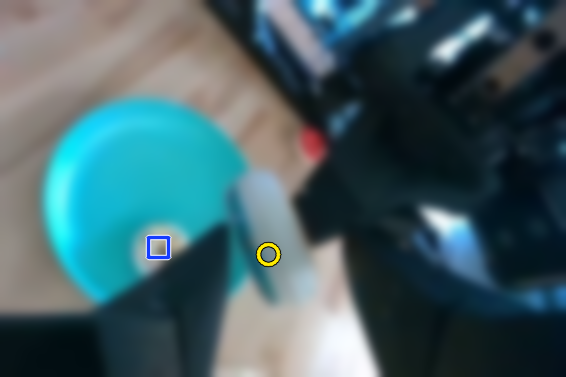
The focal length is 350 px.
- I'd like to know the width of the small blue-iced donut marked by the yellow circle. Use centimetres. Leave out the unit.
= 2.0
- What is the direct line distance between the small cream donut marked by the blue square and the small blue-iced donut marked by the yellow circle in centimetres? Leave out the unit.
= 20.0
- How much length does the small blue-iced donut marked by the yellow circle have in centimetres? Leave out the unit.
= 4.6
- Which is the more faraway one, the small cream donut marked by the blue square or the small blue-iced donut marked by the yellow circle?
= small cream donut
